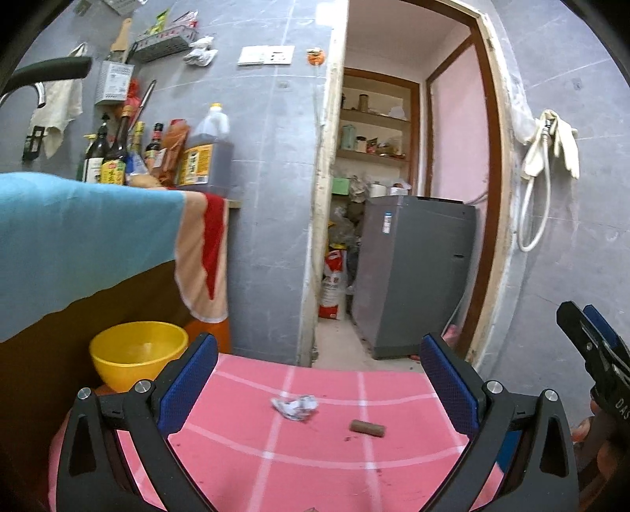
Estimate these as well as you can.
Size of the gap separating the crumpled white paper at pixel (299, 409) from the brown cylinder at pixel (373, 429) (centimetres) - 4.5 cm
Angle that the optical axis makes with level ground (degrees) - 10 deg
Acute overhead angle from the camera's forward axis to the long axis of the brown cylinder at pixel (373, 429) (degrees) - 70 deg
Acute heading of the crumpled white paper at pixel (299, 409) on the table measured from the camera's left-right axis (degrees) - 1 deg
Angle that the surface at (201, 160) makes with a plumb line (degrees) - 2 deg
